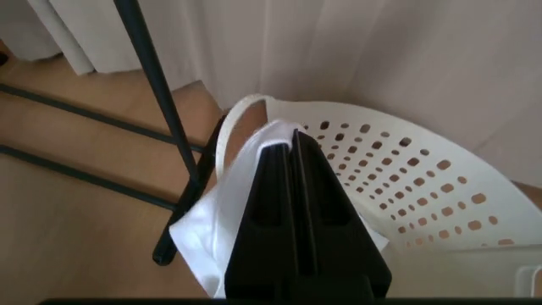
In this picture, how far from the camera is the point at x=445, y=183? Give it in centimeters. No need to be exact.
The point at x=445, y=183 sits about 45 cm away.
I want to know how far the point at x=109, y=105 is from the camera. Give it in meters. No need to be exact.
That's 0.79 m.
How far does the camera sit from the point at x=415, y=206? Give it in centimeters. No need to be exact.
Close to 53 cm.
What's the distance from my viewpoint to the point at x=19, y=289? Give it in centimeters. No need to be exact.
Looks like 55 cm.
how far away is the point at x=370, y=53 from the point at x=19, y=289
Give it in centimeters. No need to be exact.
Roughly 86 cm.
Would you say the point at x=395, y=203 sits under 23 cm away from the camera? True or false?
False
